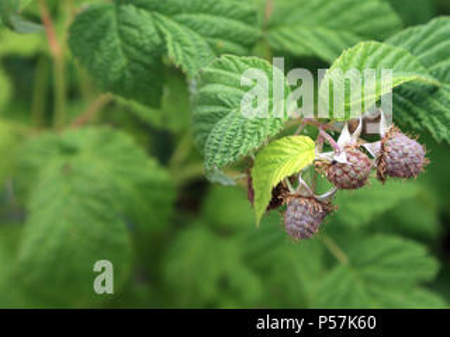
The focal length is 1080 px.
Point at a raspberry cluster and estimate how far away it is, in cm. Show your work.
Pixel: (345, 173)
Endpoints: (267, 209), (411, 138)
Size in the image = √((411 - 267)² + (209 - 138)²) = 161 px
Physical size ≈ 3.9 cm
Distance from the camera = focal length × physical size / size in the image = 1080 × 3.9 / 161 = 26.2 cm
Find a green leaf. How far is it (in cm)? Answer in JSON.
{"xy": [163, 25], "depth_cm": 29.0}
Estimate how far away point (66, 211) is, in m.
0.332
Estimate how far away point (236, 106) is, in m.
0.264
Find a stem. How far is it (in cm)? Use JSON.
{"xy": [56, 66], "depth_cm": 35.0}
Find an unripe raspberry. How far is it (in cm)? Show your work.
Pixel: (400, 156)
Endpoints: (394, 127), (405, 177)
Size in the image = √((405 - 394)² + (177 - 127)²) = 51 px
Physical size ≈ 1.3 cm
Distance from the camera = focal length × physical size / size in the image = 1080 × 1.3 / 51 = 27.5 cm
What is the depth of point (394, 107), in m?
0.285
